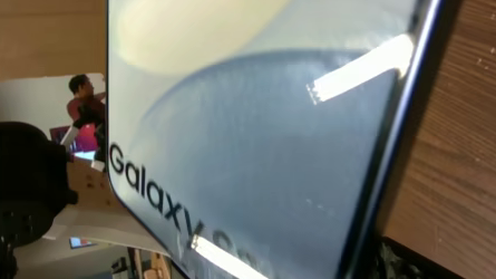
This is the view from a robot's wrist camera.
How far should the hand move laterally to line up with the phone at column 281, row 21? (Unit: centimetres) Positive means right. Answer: 1.3
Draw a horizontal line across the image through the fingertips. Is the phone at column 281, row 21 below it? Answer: no
